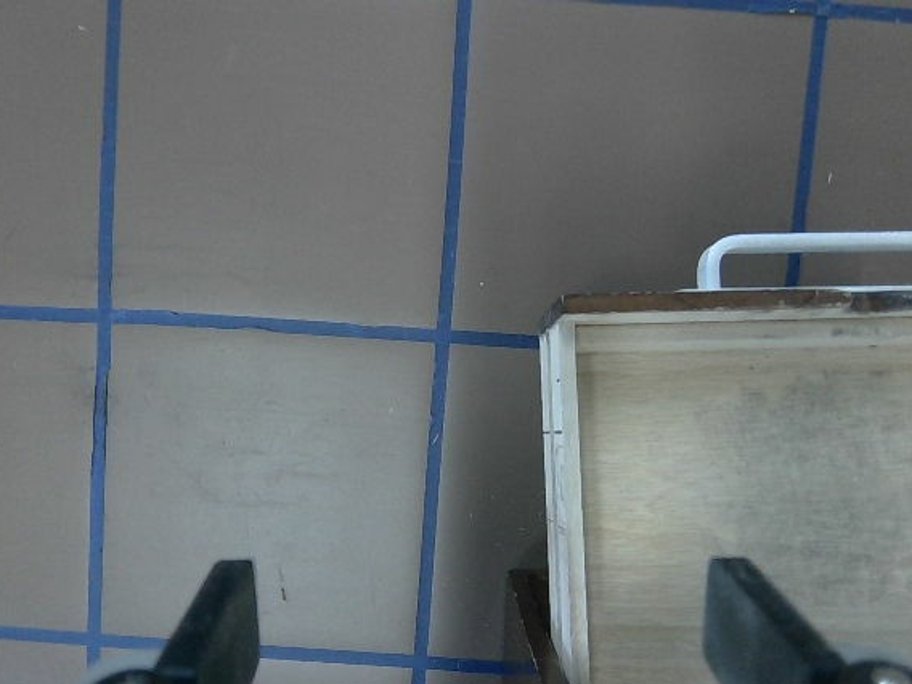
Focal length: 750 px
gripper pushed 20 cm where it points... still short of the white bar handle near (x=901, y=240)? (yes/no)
Yes
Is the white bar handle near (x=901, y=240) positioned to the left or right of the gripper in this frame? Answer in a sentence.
Aligning the TCP with the white bar handle near (x=901, y=240) requires a shift to the right.
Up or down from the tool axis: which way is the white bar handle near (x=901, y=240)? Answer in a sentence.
In the gripper's frame, the vertical direction toward the white bar handle near (x=901, y=240) is up.
